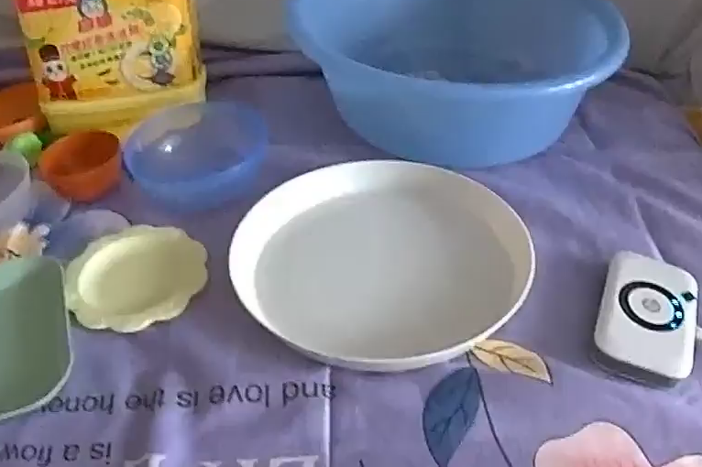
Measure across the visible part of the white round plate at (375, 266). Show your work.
Real size: about 18.6 cm
Edge pixels: (229, 266), (533, 266)
Apparent size = 533 - 229 = 304 px
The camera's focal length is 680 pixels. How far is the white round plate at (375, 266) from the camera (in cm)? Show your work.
Distance = focal length * real size / apparent size = 680 * 18.6 / 304 = 41.6 cm
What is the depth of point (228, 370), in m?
0.374
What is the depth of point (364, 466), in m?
0.332
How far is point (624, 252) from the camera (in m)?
0.411
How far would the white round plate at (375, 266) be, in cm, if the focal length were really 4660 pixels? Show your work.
Distance = focal length * real size / apparent size = 4660 * 18.6 / 304 = 285.1 cm
